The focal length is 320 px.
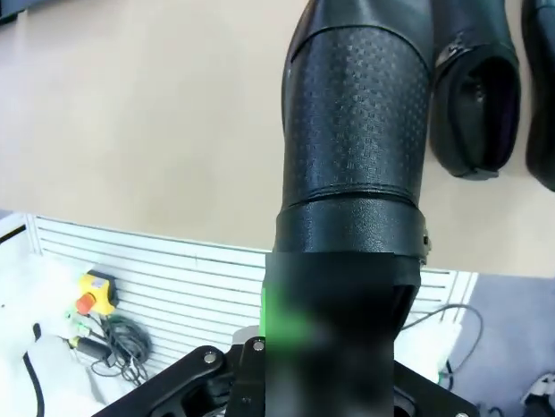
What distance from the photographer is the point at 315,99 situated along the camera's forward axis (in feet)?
0.40

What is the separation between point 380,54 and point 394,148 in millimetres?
40

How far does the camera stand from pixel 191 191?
0.41m

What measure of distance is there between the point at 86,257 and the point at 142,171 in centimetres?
40.9

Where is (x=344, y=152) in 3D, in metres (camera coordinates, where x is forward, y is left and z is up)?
(0.115, -0.024, 0.020)

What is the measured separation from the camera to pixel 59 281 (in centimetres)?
66.0

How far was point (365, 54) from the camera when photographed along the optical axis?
116 millimetres

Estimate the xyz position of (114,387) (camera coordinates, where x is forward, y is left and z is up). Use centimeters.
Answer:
(83.1, 51.7, -56.6)

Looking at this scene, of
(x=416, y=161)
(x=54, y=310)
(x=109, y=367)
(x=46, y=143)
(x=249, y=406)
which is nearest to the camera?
(x=249, y=406)

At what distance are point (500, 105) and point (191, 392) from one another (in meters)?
0.30

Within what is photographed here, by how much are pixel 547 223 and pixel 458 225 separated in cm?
14.2

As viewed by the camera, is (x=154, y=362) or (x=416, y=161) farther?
(x=154, y=362)

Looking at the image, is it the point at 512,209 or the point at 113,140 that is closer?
the point at 512,209

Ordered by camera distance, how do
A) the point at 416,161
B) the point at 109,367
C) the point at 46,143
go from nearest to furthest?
the point at 416,161 < the point at 46,143 < the point at 109,367

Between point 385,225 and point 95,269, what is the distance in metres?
0.75

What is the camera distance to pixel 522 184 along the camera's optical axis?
321 millimetres

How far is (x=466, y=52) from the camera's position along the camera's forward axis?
22.0cm

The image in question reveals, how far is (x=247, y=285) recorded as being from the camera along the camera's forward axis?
60.5 centimetres

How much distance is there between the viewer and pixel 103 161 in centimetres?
41.5

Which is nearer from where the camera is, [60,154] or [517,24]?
[517,24]

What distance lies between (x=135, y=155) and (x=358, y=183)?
0.37m

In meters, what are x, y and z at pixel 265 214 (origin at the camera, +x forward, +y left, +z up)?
(0.398, 0.014, -0.007)

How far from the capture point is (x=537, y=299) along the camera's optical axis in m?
1.08
